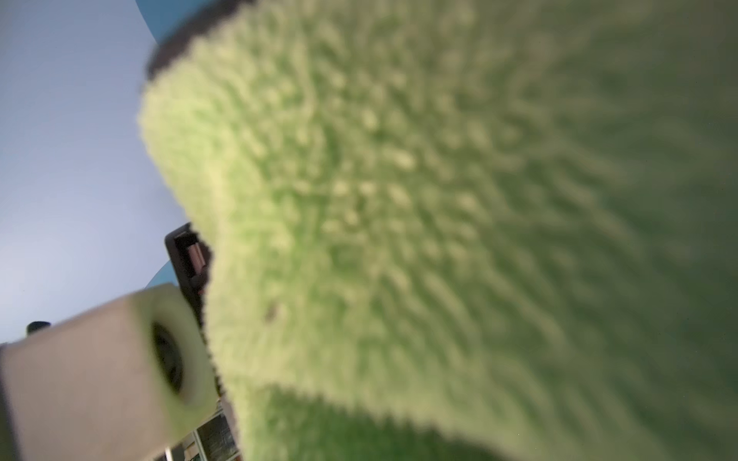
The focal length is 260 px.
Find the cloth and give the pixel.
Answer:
(439, 220)

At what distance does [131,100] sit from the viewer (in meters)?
0.515

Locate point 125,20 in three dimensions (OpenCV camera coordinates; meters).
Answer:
(-0.452, -0.353, 0.480)

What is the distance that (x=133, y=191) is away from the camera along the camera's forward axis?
0.557m

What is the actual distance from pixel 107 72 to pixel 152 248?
34.4cm

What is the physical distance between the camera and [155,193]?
581 millimetres

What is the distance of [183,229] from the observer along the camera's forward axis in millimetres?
126

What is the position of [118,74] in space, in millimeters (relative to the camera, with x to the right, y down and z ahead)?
(-479, -266, 494)

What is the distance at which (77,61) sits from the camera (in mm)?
459

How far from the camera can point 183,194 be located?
0.069m

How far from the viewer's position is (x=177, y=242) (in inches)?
4.84

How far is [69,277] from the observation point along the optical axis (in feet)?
1.757

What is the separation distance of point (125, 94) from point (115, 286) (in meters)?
0.393

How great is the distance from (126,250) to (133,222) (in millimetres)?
63
